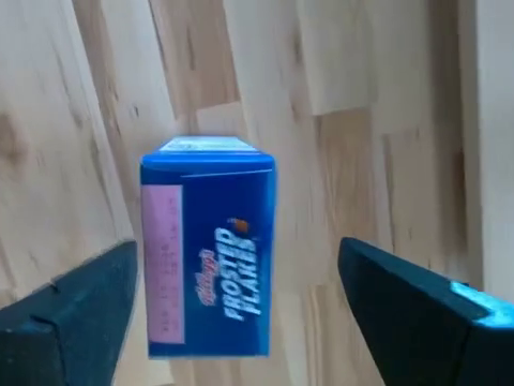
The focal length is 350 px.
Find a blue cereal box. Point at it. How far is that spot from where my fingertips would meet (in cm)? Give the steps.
Where the fingertips would meet: at (243, 253), depth ~ 10.9 cm
Blue cereal box: at (209, 177), depth ~ 10.9 cm
Forward = object depth - fingertip depth = 10.9 - 10.9 = 0.0 cm
Right of the fingertips ~ -1.1 cm
Down from the fingertips ~ -2.4 cm
Straight-line distance = sqrt(forward**2 + right**2 + down**2) = sqrt(0.0**2 + (-1.1)**2 + (-2.4)**2) = 2.6 cm
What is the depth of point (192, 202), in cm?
11.0
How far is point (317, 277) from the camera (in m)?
0.25
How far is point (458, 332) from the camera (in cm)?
6.1
